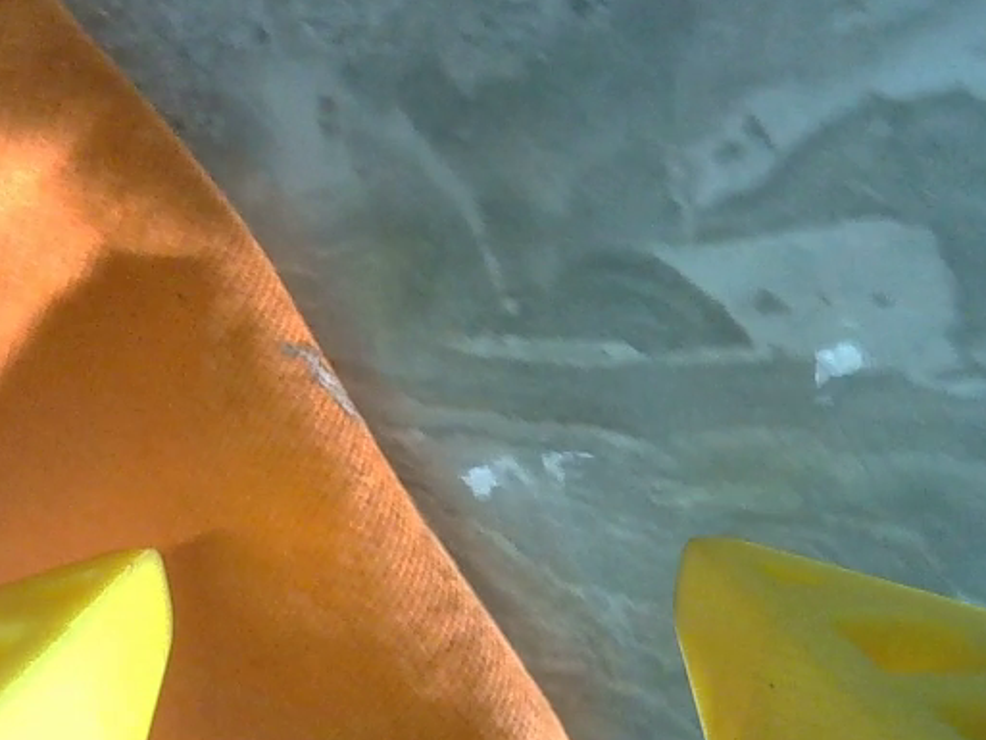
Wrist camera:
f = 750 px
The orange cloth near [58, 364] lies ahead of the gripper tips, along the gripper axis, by 1 in.
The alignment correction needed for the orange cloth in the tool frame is 2 in to the left and 1 in up.
